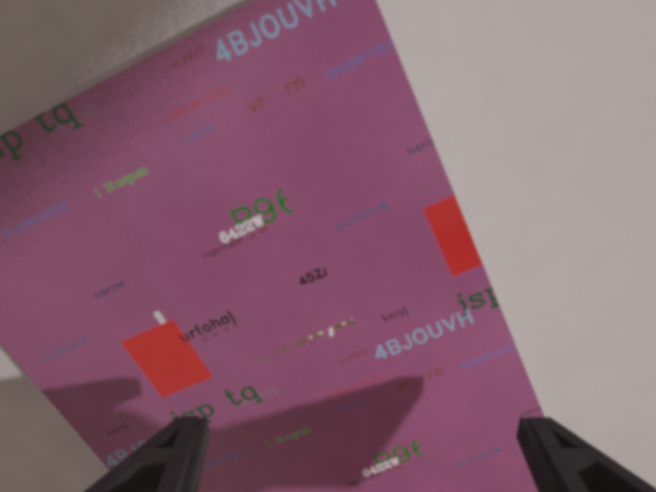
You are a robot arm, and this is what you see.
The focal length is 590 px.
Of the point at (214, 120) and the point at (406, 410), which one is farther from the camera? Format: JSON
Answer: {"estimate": "point at (406, 410)"}
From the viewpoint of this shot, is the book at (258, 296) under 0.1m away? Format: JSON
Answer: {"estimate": false}
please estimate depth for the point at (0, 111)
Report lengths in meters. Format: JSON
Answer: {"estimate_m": 0.141}
